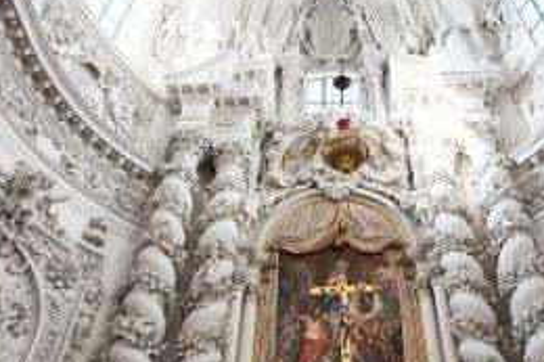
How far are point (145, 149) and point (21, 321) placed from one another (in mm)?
3779

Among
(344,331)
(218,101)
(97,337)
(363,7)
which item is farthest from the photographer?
(363,7)

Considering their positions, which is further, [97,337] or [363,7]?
[363,7]

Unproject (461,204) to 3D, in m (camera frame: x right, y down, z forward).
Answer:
(2.97, 0.35, 9.49)

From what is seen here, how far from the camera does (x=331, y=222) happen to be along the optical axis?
9.98m

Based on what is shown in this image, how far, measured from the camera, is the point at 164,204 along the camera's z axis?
9.59 m

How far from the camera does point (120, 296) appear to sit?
8825mm

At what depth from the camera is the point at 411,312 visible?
28.7 feet

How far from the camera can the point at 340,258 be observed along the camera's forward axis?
31.9 feet

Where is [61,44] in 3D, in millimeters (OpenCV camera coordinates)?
(-3089, -2053, 9476)

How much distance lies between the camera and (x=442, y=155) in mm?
10274

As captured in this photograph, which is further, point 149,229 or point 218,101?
point 218,101

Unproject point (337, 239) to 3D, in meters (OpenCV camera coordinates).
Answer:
(1.06, 0.90, 9.78)

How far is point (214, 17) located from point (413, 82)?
193 inches

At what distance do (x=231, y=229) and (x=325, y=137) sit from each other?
2.43 meters

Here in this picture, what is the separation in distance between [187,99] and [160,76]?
98 cm

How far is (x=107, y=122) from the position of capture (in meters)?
9.95

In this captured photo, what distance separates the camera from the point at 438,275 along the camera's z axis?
29.2 ft

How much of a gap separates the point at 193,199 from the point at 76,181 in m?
1.88

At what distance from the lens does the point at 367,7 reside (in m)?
14.2

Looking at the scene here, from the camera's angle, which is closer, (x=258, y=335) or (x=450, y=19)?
(x=258, y=335)

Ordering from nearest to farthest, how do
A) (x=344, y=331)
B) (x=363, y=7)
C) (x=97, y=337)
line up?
(x=344, y=331)
(x=97, y=337)
(x=363, y=7)

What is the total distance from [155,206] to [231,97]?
2819 mm
